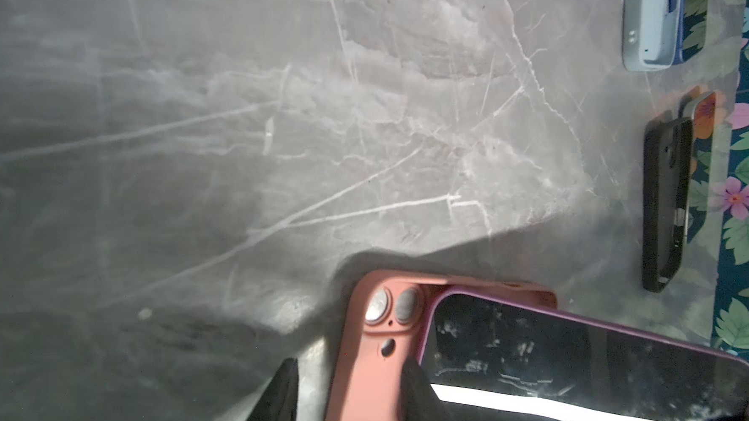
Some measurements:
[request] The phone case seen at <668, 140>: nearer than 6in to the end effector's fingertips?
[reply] no
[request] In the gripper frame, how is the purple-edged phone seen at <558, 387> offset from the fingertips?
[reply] right: 3.5in, down: 1.1in and forward: 0.6in
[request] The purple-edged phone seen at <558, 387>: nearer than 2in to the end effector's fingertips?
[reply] no
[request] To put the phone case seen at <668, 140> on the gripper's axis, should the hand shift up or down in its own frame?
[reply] up
